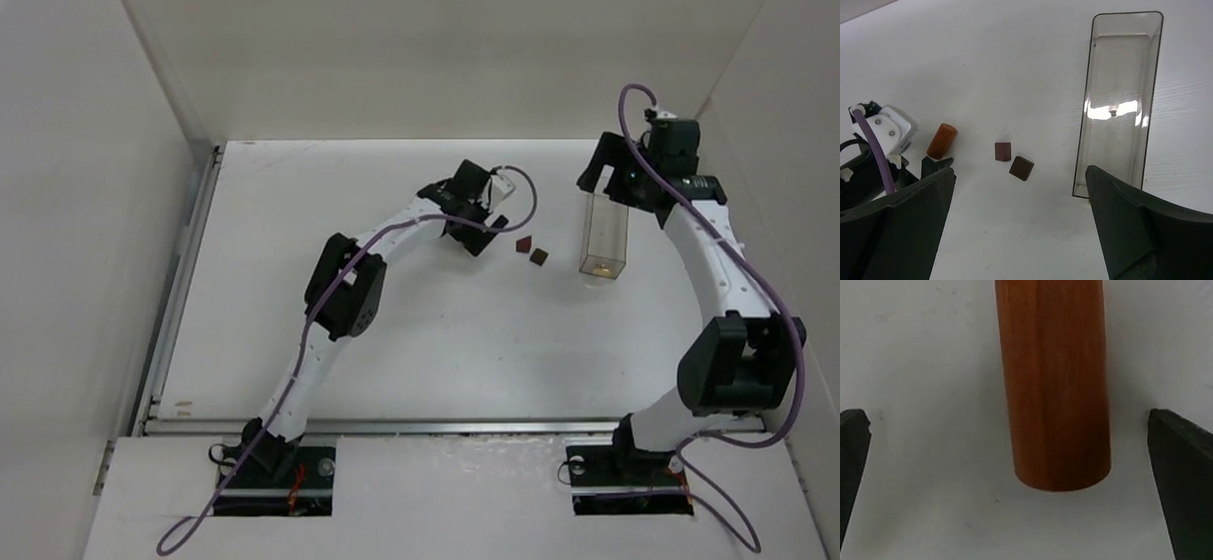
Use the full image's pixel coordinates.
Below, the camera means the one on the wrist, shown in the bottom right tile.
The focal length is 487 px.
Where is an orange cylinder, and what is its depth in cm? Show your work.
Location: (1052, 379)
Edge pixels: (1005, 383), (1105, 376)
Span in pixels = √((1105 − 1005)² + (383 − 376)²) = 100 px
Actual span ≈ 2.6 cm
Distance = focal length × actual span ÷ span in pixels = 487 × 2.6 ÷ 100 = 12.7 cm
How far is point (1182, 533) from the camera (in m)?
0.120
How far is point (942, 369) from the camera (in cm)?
15.7
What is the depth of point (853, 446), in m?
0.140
